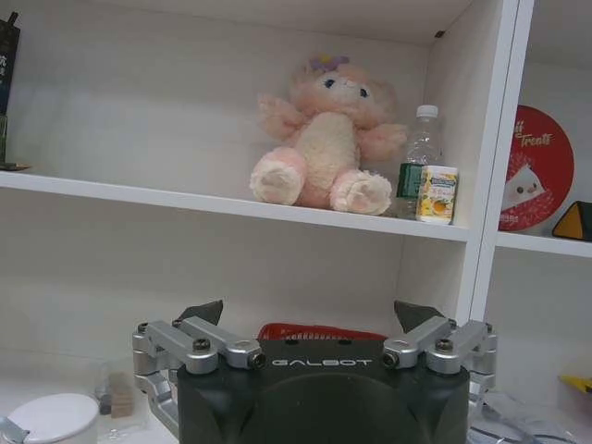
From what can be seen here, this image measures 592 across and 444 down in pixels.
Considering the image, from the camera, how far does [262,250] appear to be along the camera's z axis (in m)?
0.703

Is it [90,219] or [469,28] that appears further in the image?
[90,219]

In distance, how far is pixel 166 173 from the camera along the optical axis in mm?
688

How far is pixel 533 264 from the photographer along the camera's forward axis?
0.717m

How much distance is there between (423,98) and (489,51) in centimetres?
22.1

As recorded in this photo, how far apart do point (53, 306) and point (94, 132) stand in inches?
13.70

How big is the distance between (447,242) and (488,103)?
7.62 inches

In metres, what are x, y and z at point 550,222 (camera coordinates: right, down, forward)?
(0.502, -0.004, 0.693)

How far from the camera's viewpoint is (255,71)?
67.7 cm

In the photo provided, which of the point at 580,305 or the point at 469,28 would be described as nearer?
the point at 469,28

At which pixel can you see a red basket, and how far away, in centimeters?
(314, 331), 70.2 centimeters

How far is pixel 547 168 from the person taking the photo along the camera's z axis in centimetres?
62.4

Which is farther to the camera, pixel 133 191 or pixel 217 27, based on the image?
pixel 217 27

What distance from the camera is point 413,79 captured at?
0.681 m

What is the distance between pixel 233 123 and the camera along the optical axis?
685 millimetres

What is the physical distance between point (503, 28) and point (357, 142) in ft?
0.781

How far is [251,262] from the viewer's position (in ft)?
2.310

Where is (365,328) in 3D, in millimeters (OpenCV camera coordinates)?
(148, 207, 719)
